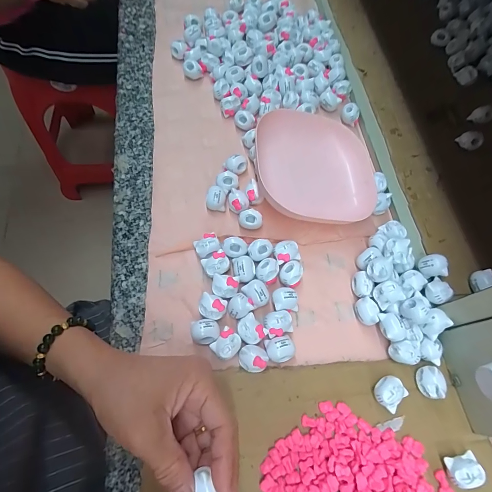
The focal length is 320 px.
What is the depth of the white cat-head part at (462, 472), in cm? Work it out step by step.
Edge pixels: (465, 451), (478, 487)
True span ≈ 3.0 cm
Span in the image = √((478 - 465)² + (487 - 451)²) = 38 px
Depth = focal length × true span / span in the image = 320 × 3.0 / 38 = 25.3 cm
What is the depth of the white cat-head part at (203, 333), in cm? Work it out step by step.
Edge pixels: (190, 331), (219, 331)
True span ≈ 2.7 cm
Span in the image = 219 - 190 = 29 px
Depth = focal length × true span / span in the image = 320 × 2.7 / 29 = 29.8 cm
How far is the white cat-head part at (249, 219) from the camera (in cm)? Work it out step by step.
Edge pixels: (238, 219), (262, 219)
True span ≈ 2.6 cm
Span in the image = 262 - 238 = 24 px
Depth = focal length × true span / span in the image = 320 × 2.6 / 24 = 34.7 cm
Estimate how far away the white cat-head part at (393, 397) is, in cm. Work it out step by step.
Edge pixels: (377, 381), (401, 401)
True span ≈ 2.6 cm
Span in the image = √((401 - 377)² + (401 - 381)²) = 31 px
Depth = focal length × true span / span in the image = 320 × 2.6 / 31 = 26.8 cm
